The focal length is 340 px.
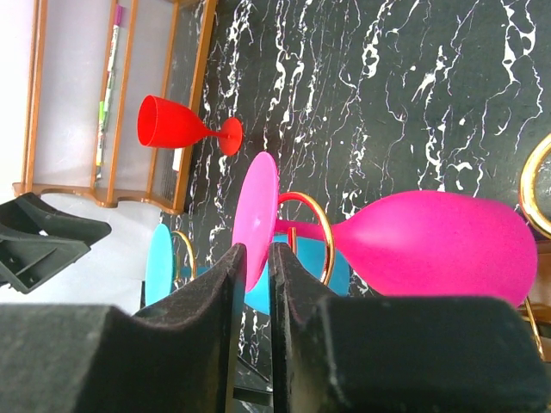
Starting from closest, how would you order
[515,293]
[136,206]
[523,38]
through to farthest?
[515,293] → [523,38] → [136,206]

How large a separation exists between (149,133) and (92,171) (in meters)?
0.297

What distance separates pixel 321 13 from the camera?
0.497 m

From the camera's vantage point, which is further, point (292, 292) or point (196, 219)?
point (196, 219)

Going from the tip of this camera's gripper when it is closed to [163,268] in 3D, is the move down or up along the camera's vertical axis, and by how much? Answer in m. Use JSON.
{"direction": "down", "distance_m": 0.029}

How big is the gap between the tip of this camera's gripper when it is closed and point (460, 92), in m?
0.327

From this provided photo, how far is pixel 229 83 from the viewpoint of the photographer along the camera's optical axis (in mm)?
661

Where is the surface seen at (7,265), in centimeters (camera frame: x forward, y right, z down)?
(35.9, -28.9, 6.0)

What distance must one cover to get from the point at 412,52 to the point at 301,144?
7.71 inches

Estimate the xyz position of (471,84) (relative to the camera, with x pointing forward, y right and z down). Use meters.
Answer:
(0.352, 0.205, -0.131)

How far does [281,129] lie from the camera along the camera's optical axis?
1.824ft

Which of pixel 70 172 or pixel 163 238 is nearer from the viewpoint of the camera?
pixel 163 238

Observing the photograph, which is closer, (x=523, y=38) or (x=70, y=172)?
(x=523, y=38)

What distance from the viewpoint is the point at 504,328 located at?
3.3 cm

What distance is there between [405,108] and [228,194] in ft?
1.208

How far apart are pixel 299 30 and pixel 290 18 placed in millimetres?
33

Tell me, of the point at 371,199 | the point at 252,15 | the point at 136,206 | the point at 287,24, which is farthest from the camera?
the point at 136,206

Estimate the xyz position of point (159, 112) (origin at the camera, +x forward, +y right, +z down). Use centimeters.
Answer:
(51.5, -17.8, -14.9)

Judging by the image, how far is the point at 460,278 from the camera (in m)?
0.167

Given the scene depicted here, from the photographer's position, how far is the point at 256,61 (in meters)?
0.603

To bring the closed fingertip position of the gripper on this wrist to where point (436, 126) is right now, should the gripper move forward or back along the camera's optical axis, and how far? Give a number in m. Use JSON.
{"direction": "forward", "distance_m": 0.229}

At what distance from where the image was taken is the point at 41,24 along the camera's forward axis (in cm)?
64.9

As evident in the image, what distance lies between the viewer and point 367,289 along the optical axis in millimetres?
441

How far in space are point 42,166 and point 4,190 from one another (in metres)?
0.086

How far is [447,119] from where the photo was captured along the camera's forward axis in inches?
14.57

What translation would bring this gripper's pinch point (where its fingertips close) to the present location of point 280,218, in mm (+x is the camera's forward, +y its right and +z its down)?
(410, 15, -3)

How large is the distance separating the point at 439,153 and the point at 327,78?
0.660 ft
